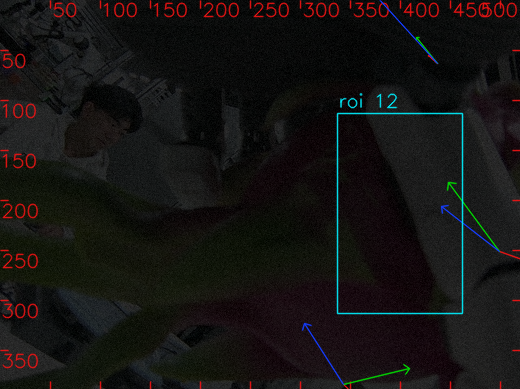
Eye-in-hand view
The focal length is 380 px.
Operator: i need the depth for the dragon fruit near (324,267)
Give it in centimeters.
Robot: 9.1 centimetres
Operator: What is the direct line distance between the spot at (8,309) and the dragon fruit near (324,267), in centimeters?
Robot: 81.0 centimetres
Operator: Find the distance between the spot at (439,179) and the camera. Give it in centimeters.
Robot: 6.8 centimetres
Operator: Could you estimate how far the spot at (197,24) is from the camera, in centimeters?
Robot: 7.9 centimetres
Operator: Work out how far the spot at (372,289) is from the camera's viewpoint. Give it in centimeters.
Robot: 9.0 centimetres
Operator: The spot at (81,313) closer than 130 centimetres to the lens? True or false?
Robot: true
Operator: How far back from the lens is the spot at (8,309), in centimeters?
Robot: 70.2 centimetres
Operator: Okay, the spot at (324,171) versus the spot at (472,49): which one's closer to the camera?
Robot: the spot at (472,49)
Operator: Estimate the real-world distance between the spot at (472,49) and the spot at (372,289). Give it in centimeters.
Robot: 5.5 centimetres
